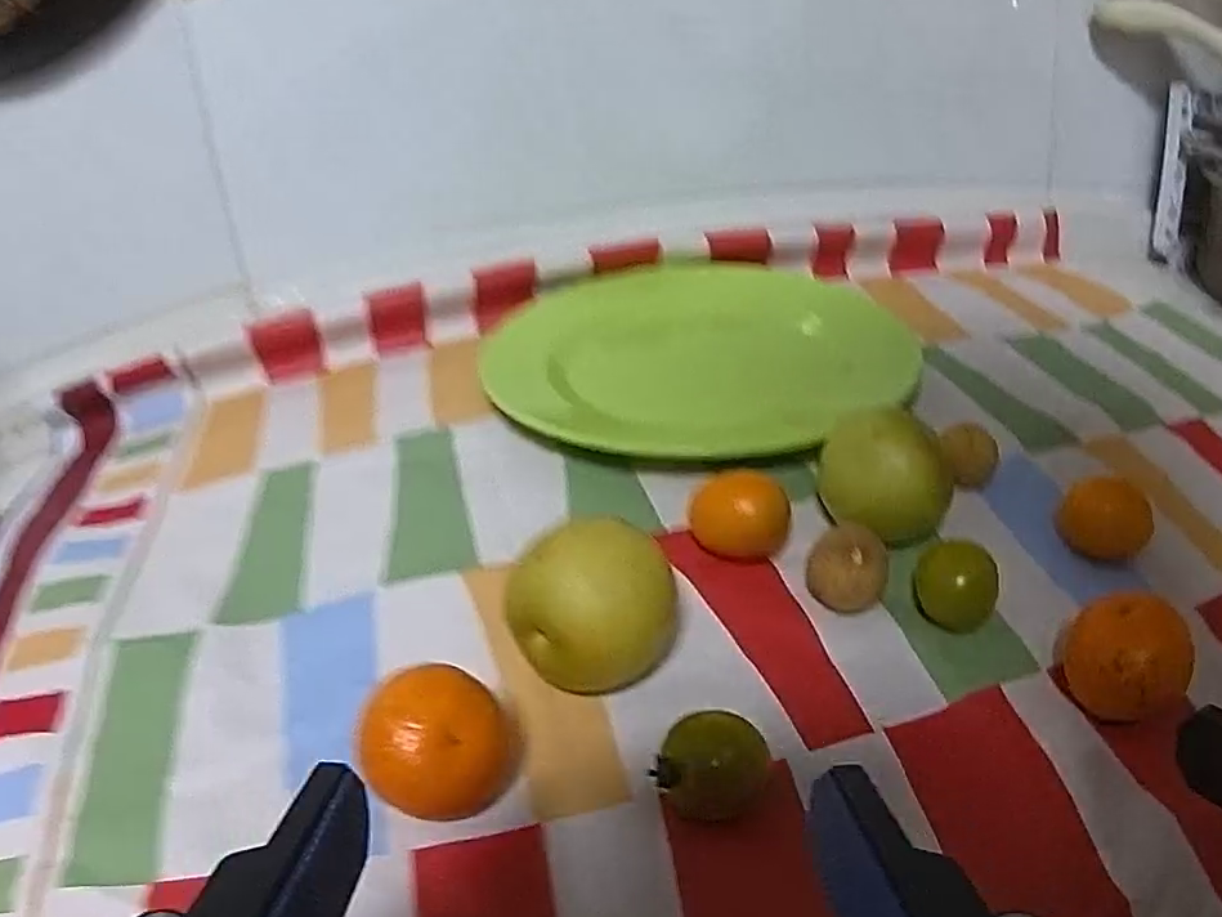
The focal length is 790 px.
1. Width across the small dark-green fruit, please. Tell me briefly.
Roughly 30 mm.
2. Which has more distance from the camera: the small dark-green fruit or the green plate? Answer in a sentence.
That would be the green plate.
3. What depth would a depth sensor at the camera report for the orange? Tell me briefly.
Somewhere near 188 mm.
